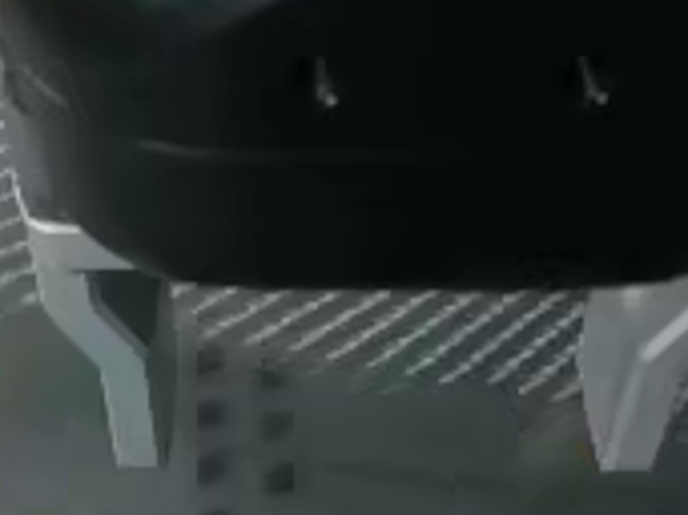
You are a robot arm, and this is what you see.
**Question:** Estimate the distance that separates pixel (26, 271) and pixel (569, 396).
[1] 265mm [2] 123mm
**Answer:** [1]

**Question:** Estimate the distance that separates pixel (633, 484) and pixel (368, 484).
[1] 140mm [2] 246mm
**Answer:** [1]

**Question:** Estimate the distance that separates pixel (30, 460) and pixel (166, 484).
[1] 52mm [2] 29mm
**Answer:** [1]

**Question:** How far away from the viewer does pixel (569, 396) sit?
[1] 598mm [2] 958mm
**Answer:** [1]

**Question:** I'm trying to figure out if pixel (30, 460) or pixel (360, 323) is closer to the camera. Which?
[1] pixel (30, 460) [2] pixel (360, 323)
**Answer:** [1]

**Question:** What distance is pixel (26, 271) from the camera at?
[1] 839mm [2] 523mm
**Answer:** [2]

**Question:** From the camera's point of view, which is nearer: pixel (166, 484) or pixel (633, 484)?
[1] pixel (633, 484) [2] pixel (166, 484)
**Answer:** [2]

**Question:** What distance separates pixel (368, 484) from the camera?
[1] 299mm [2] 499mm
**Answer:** [2]

